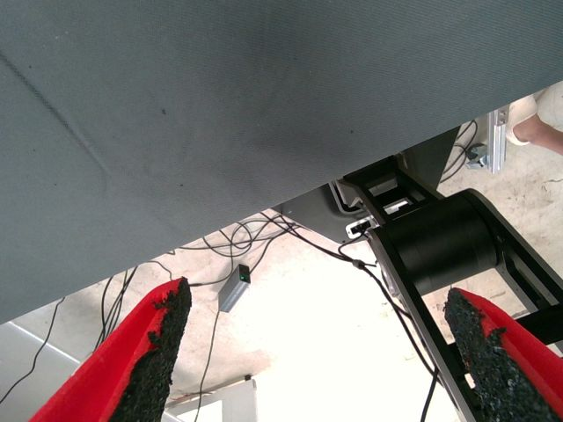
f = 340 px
Compute the depth of the black stand at (440, 247) in camera coordinates. (in centimeters) Digits only.
Answer: 47.7
Identify the one closer to the camera: the surface at (264, 334) or the surface at (376, 73).
Answer: surface at (376, 73)
Find the depth of the surface at (381, 94). (in centimeters) Digits only.
Answer: 19.2
I need to know if the surface at (147, 81) is closer than 40 cm to the camera. Reply YES or NO.
Answer: YES
